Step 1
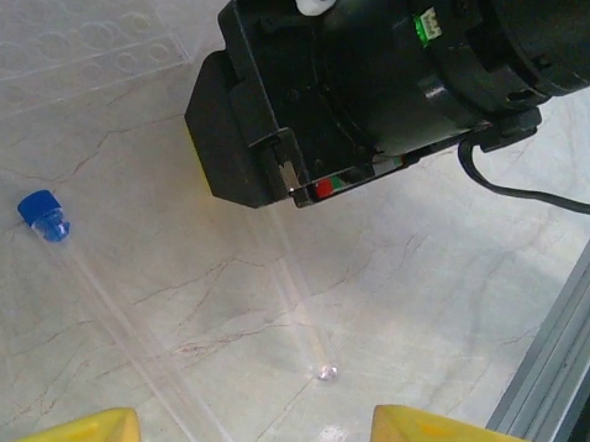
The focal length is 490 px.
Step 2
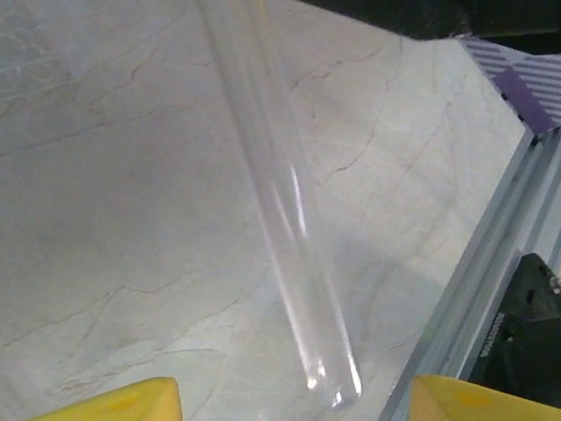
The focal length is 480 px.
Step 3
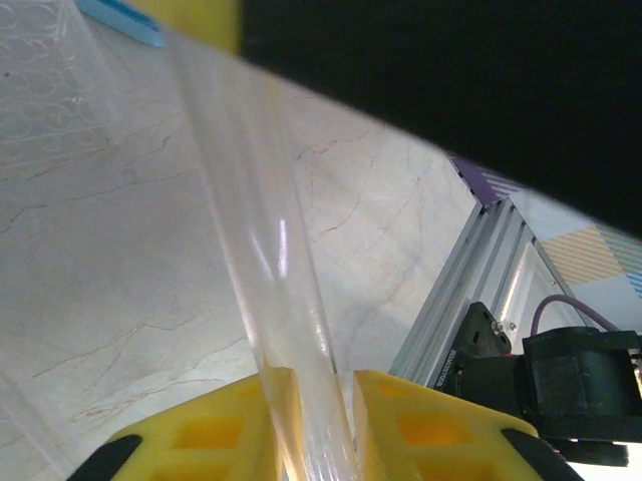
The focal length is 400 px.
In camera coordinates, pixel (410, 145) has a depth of 0.451 meters.
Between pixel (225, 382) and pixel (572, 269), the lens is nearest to pixel (225, 382).
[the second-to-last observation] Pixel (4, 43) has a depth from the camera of 0.243 meters.
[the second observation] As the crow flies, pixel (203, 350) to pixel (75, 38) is 0.181 meters.
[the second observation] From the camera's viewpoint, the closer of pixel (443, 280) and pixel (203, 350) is pixel (203, 350).
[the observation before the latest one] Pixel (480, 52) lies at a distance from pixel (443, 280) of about 0.321 meters.
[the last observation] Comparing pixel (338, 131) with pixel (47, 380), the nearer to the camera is pixel (47, 380).
